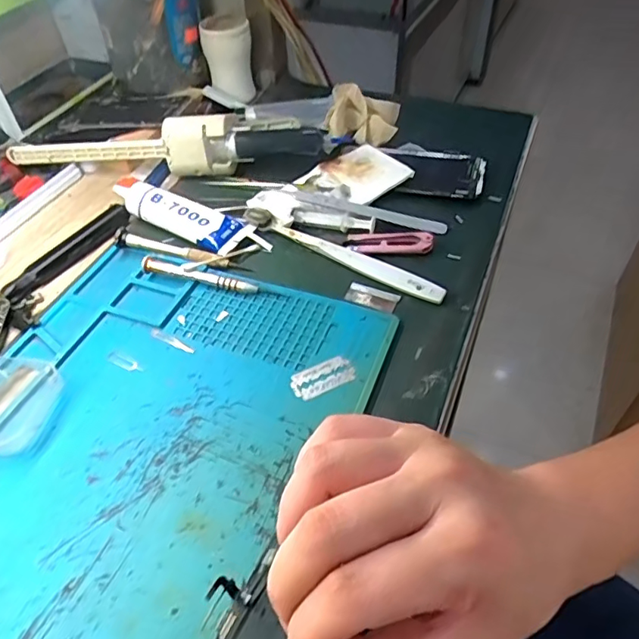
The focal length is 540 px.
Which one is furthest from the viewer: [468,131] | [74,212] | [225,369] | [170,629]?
[468,131]

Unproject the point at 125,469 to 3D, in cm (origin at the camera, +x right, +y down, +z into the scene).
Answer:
(-11.4, 8.8, 31.5)

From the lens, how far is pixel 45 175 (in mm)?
540

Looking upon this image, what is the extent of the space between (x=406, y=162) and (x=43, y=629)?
1.438 ft

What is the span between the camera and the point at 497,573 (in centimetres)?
17.7

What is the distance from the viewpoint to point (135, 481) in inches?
12.19

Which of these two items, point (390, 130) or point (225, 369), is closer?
point (225, 369)

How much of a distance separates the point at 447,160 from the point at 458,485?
384 mm

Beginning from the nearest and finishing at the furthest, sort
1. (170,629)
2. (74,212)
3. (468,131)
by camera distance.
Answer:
1. (170,629)
2. (74,212)
3. (468,131)

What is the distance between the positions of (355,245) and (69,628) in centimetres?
30.9

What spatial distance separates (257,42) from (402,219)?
1.034 feet

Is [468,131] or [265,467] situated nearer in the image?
[265,467]

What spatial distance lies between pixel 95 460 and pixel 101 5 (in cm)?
48.9

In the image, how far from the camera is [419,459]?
19.9cm

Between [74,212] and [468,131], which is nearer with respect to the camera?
[74,212]

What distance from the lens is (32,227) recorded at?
1.592 ft

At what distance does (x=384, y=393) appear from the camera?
0.344 metres

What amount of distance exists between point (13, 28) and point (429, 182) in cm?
53.9

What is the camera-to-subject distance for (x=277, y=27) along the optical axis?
0.578 meters

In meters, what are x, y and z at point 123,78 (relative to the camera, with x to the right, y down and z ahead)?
(-0.221, -0.271, 0.604)

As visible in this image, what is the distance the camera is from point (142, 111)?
0.606m

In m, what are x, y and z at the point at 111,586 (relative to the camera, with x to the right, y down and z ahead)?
(-0.105, 0.135, 0.272)

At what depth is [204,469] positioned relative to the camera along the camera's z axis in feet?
1.024
